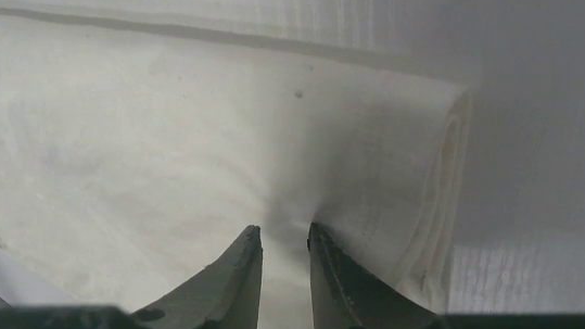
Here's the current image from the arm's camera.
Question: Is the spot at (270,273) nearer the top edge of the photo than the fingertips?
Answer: no

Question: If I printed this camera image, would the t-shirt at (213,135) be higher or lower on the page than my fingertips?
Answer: higher

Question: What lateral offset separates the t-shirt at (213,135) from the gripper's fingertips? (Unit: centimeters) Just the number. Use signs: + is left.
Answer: +3

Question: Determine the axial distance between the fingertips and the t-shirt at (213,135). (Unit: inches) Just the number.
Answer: 1

